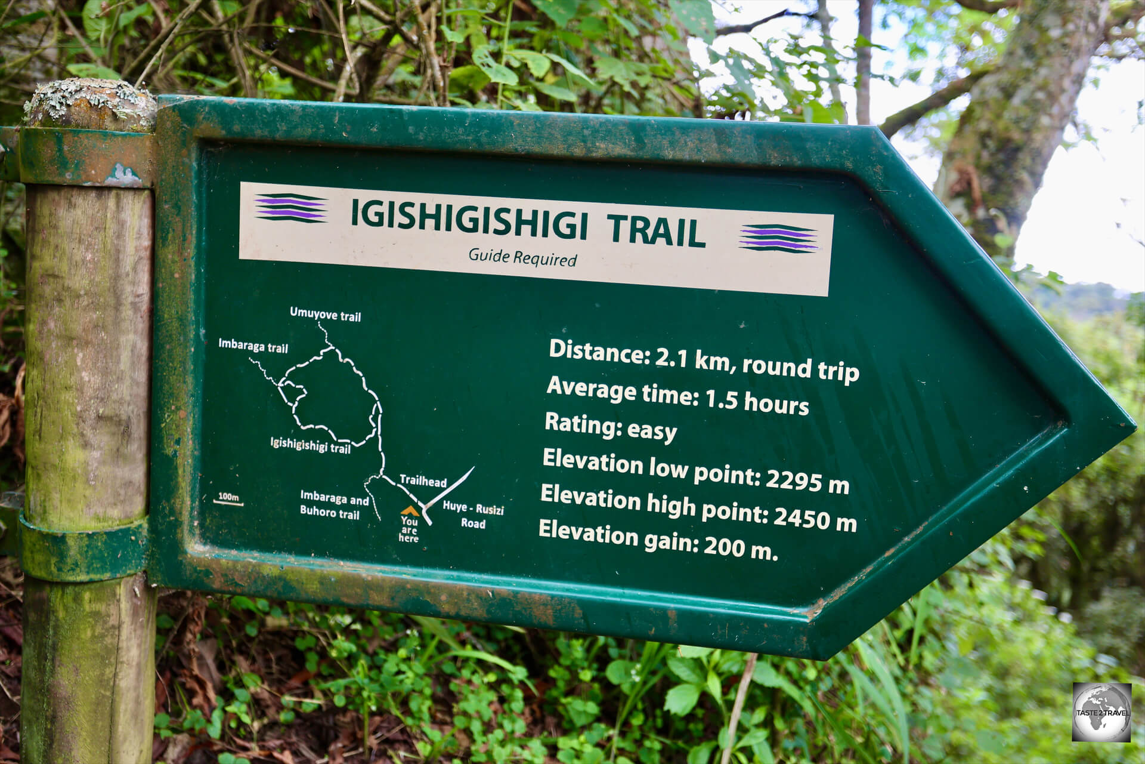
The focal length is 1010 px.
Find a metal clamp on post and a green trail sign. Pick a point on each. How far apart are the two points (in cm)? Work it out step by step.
Metal clamp on post: pixel (83, 552), depth ≈ 81.5 cm
Green trail sign: pixel (587, 372), depth ≈ 80.2 cm
Offset across the image ≈ 43.2 cm
Depth offset = 81.5 - 80.2 = 1.3 cm
Straight-line distance = sqrt(offset across the image^2 + depth offset^2) = sqrt(43.2^2 + 1.3^2) = 43.2 cm
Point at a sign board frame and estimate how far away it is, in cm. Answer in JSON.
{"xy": [636, 151], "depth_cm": 77.4}
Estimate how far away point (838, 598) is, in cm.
79.0
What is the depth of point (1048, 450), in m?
0.76
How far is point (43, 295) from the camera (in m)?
0.81
